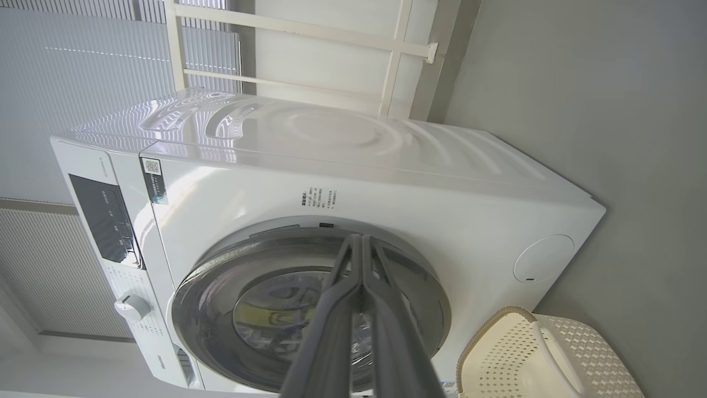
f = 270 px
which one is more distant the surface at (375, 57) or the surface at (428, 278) The surface at (375, 57)
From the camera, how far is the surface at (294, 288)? 434 mm
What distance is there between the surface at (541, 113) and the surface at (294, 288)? 615 mm
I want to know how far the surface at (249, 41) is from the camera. 985 mm
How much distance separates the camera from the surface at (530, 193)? 395 mm
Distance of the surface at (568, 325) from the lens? 381 mm
